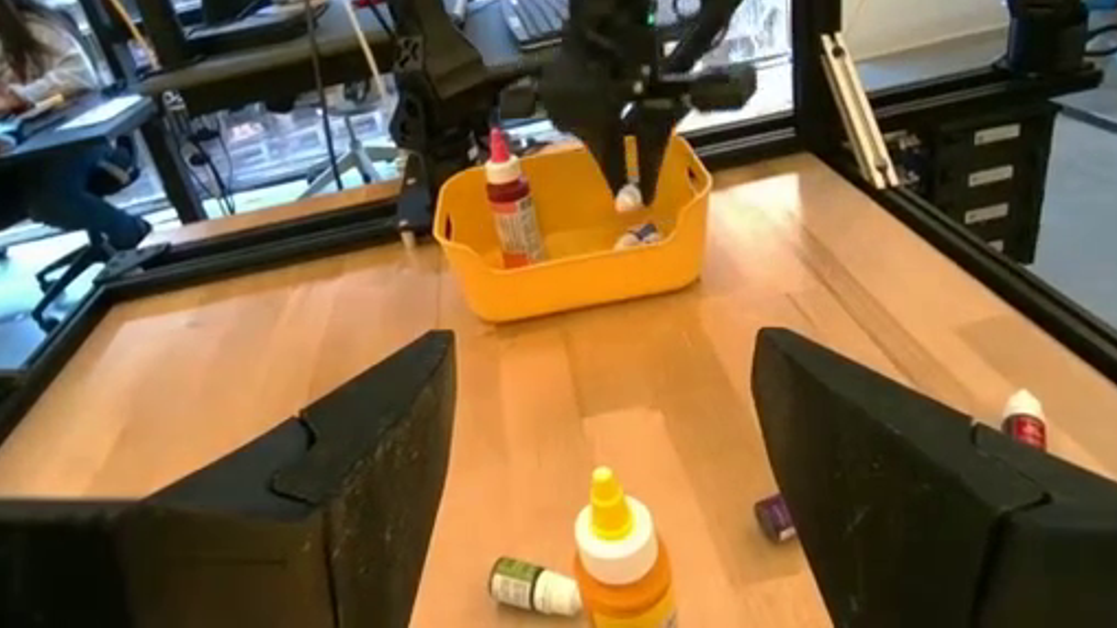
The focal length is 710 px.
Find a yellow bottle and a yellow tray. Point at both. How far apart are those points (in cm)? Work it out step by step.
Yellow bottle: pixel (622, 561), depth ~ 23.6 cm
Yellow tray: pixel (589, 275), depth ~ 50.3 cm
Offset in the image plane ~ 8.3 cm
Depth offset = 50.3 - 23.6 = 26.7 cm
Total distance = sqrt(offset in the image plane**2 + depth offset**2) = sqrt(8.3**2 + 26.7**2) = 28.0 cm
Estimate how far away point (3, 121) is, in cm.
189.3
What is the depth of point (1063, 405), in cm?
37.5
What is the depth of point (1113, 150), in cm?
217.7
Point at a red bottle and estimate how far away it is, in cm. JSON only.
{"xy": [510, 196], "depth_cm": 53.8}
